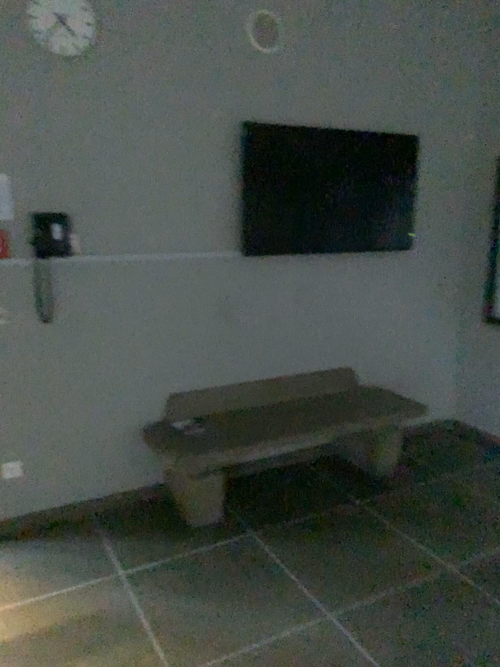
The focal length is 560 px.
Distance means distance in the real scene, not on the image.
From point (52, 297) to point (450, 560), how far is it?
7.72ft

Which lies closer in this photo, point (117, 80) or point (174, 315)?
point (117, 80)

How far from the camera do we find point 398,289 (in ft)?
12.7

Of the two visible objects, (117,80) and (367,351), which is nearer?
(117,80)

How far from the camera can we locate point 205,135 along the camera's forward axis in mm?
3062

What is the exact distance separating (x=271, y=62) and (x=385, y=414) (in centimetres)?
216

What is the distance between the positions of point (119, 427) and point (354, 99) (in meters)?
2.41

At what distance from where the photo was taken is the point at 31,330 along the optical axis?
2.82m

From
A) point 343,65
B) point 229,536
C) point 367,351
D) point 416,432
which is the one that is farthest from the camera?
point 416,432

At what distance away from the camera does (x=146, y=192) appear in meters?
2.97

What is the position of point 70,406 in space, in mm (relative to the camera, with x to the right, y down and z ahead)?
(-952, 428, 2990)

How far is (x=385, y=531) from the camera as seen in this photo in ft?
9.69

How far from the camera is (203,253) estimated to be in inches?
125

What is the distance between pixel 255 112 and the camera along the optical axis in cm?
317

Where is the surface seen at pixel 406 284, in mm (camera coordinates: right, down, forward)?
(1094, -293, 3904)

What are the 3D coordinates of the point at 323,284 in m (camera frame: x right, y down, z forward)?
(0.47, -0.27, 3.59)

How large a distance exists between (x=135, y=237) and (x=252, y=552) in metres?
1.72

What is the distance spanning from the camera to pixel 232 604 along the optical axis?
2410 millimetres

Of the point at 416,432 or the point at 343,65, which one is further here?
the point at 416,432

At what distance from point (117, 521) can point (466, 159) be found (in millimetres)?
3280

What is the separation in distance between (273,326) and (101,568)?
5.43ft

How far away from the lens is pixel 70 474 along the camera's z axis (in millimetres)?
3066

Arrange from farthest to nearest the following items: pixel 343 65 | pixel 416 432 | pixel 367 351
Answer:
1. pixel 416 432
2. pixel 367 351
3. pixel 343 65
